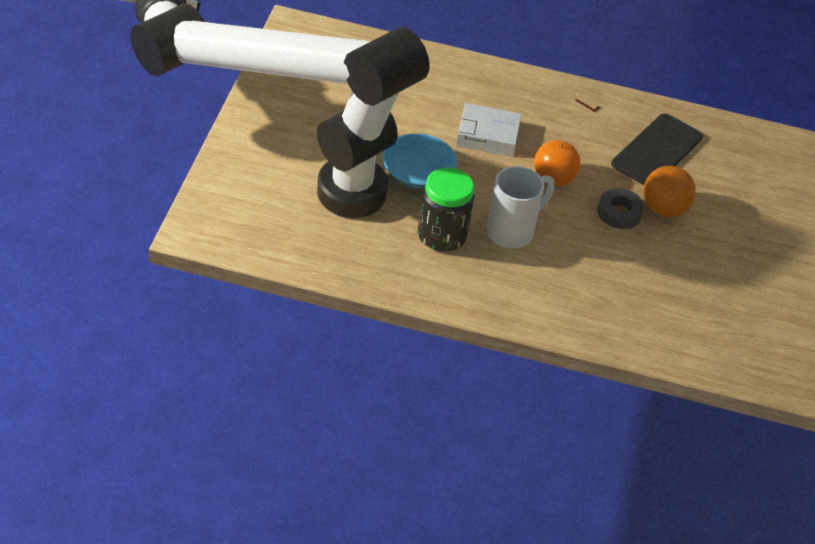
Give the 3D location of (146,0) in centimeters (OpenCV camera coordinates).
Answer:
(-37.5, -38.9, 215.4)

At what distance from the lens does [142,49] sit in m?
2.092

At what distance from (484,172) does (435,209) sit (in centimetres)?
20.4

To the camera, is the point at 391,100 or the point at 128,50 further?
the point at 128,50

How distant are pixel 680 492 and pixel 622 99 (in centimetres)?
83.5

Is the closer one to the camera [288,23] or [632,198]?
[632,198]

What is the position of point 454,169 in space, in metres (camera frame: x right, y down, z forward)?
(0.065, -0.141, 2.074)

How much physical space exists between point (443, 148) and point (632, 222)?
0.976ft

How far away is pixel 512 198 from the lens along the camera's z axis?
205.9cm

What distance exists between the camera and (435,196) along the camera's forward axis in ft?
6.691

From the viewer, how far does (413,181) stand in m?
2.195

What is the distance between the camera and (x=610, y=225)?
2.176 m

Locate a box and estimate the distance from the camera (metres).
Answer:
(488, 129), 2.253 metres

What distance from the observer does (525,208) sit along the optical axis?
2.071 m

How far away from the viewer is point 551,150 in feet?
7.168

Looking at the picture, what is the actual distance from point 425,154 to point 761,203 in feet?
1.664

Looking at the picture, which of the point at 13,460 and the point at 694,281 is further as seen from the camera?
the point at 13,460

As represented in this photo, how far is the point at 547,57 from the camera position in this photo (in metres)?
3.645
